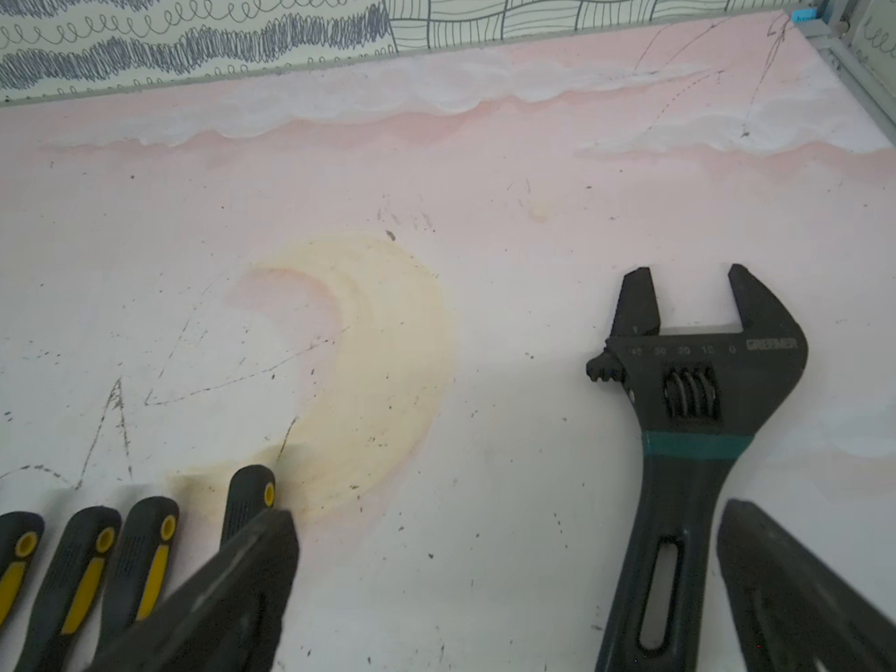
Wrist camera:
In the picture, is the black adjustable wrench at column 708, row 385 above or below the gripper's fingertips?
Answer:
above
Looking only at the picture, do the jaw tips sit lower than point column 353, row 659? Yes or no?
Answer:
no
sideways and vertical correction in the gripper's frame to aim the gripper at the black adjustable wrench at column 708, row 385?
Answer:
85 millimetres to the right; 36 millimetres down
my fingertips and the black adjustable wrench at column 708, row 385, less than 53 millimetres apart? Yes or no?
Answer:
no
